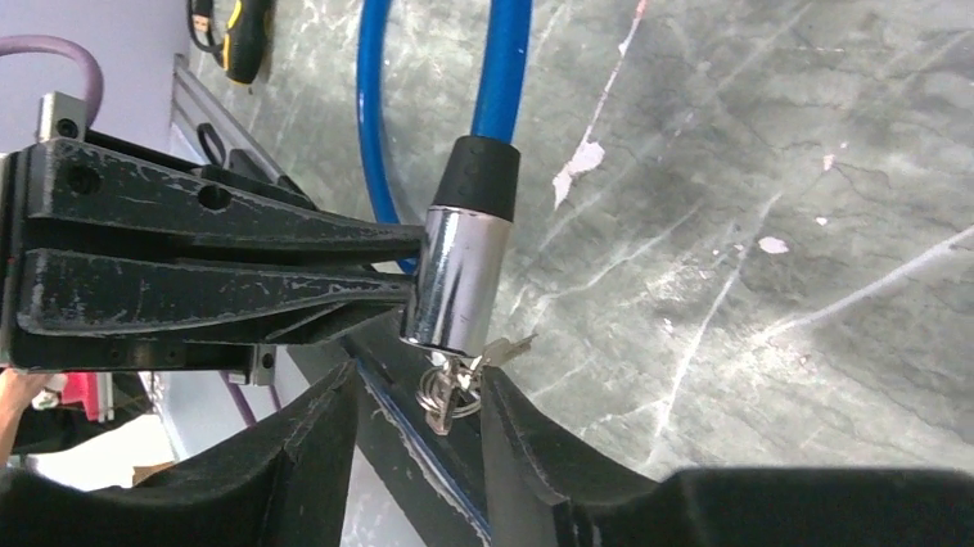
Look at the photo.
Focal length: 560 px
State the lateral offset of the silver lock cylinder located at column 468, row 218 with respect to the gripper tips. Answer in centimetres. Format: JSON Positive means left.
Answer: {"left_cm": -1.3}
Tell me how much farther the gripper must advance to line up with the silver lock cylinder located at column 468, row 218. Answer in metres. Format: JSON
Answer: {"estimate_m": 0.032}
